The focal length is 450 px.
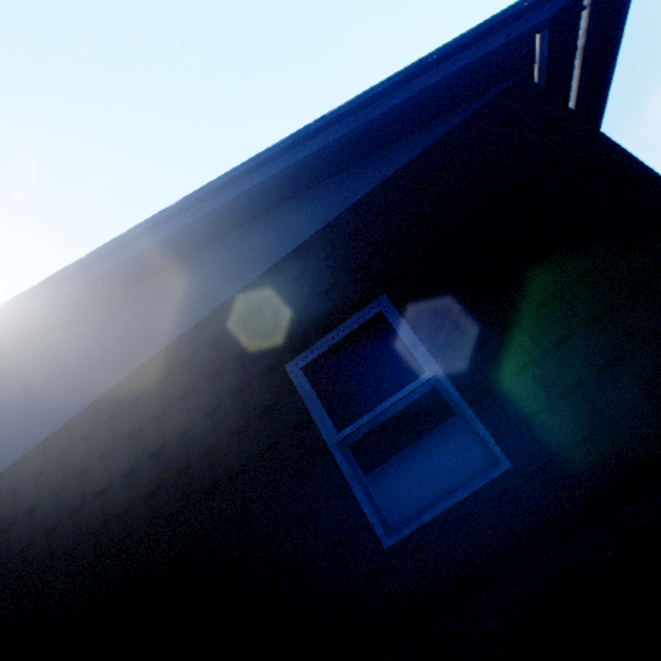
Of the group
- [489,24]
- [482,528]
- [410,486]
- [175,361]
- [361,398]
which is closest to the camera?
[482,528]

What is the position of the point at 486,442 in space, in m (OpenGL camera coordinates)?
(1.07, -0.77, -3.10)

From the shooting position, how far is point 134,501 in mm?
3991

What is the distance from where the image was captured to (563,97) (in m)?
4.22

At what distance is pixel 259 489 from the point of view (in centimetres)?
361

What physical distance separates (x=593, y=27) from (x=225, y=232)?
3.64 meters

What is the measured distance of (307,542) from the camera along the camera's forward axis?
11.0 feet

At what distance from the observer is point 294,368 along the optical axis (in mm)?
3813

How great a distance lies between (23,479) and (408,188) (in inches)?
182

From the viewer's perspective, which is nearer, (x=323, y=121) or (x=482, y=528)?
(x=482, y=528)

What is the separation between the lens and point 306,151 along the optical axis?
3.83 m

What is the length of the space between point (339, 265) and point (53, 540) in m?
3.59

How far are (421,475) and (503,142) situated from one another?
10623 millimetres

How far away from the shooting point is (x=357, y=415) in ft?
27.2

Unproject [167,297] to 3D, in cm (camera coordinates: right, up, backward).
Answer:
(-164, 33, -459)

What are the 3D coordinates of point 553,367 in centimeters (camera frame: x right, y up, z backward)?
(153, -25, -310)

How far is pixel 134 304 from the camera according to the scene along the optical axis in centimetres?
472

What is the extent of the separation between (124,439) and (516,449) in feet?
11.1

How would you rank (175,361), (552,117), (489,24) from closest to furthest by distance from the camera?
(489,24) < (552,117) < (175,361)

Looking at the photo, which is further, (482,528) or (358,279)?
(358,279)

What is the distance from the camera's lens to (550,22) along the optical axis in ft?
11.2

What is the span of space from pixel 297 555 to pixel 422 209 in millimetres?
2902
